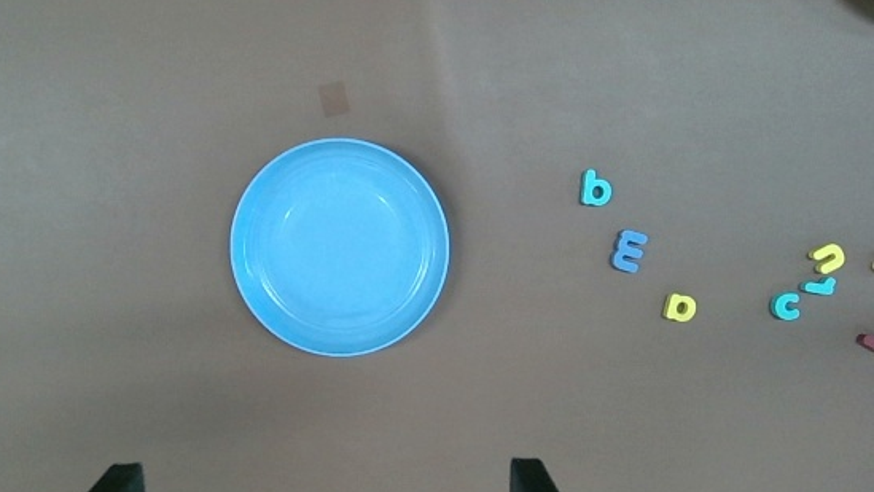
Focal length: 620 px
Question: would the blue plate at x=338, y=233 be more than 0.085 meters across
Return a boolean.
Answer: True

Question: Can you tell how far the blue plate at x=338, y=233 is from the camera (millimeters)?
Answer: 573 millimeters

